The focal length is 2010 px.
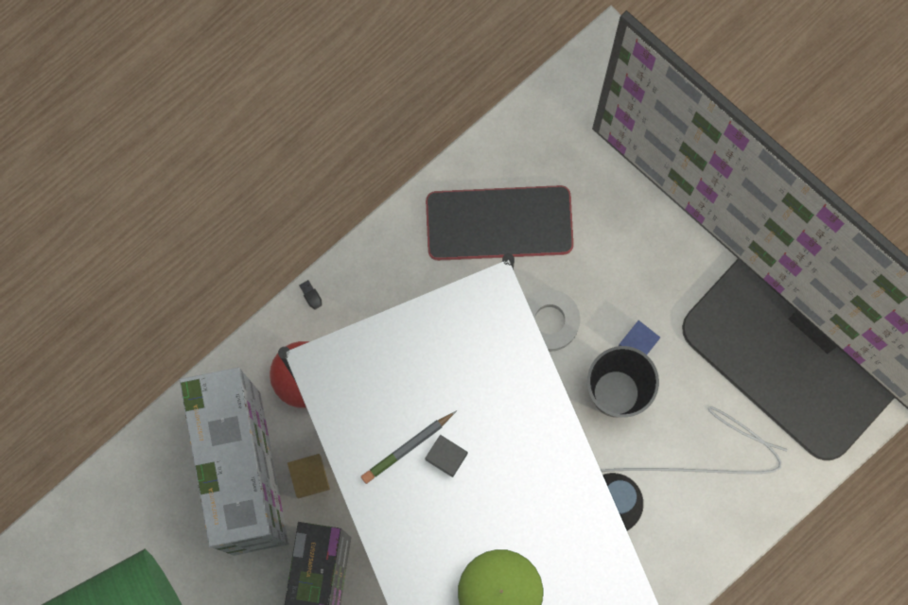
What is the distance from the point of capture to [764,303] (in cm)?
212.6

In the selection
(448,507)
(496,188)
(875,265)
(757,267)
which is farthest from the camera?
(496,188)

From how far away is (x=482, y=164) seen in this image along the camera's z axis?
216.3 centimetres

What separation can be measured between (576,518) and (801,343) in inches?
24.88

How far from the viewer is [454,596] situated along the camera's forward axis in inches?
61.11

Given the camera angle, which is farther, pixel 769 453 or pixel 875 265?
pixel 769 453

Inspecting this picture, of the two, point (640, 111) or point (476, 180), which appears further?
point (476, 180)

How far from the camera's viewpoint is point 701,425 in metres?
2.115

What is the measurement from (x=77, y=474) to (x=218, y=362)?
0.188 m

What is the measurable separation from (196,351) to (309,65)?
46.1 cm

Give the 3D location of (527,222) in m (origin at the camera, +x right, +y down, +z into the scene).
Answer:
(0.078, -0.085, 2.144)

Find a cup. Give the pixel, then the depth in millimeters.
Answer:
[622,382], 2119 millimeters

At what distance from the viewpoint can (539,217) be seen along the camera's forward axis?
2.144 meters

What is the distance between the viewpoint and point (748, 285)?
212.9cm

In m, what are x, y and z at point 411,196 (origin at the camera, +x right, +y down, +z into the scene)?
(-0.045, -0.114, 2.157)

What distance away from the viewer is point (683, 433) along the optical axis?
2.114 meters

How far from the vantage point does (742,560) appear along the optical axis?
6.861 feet

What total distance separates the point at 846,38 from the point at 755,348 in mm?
1034
